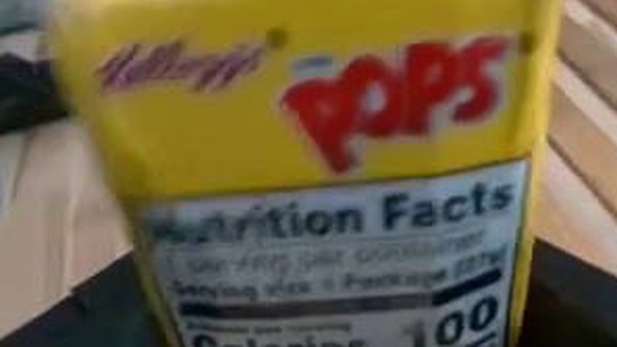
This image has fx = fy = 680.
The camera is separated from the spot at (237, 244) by 6.3 cm.
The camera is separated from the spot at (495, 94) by 5.5 cm.
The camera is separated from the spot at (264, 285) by 6.6 cm.
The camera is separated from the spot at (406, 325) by 7.0 cm.
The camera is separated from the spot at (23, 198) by 47.8 cm.
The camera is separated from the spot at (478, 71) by 5.3 cm.
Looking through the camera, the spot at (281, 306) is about 6.8 cm away.
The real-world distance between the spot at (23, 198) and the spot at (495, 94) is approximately 47.8 cm.
